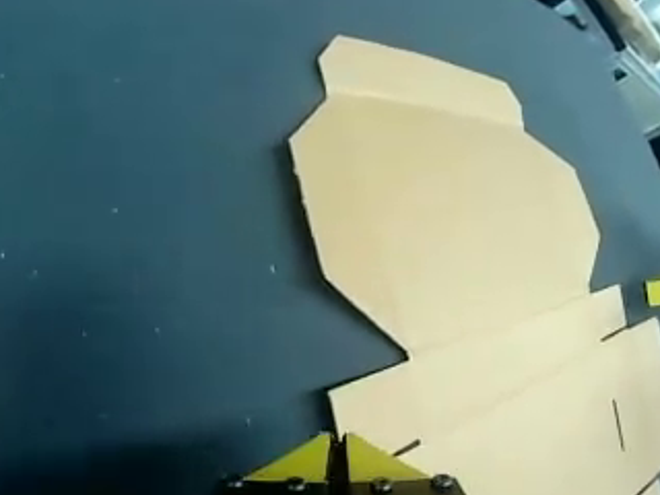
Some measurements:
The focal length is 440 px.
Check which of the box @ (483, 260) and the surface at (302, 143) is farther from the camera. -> the box @ (483, 260)
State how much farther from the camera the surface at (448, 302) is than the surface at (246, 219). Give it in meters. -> 0.038 meters
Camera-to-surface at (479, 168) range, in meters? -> 0.267 meters
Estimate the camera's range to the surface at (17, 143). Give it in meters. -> 0.136 meters
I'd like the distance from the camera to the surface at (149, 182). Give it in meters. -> 0.159 meters
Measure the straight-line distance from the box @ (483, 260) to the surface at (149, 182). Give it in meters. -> 0.179 meters
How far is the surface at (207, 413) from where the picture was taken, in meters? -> 0.139 meters
